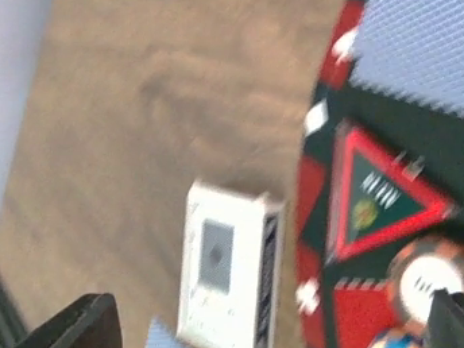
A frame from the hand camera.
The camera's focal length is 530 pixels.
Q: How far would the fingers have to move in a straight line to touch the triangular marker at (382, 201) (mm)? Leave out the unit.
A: 159
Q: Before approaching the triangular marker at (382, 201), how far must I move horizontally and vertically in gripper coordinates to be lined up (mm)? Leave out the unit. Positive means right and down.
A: 51, 61
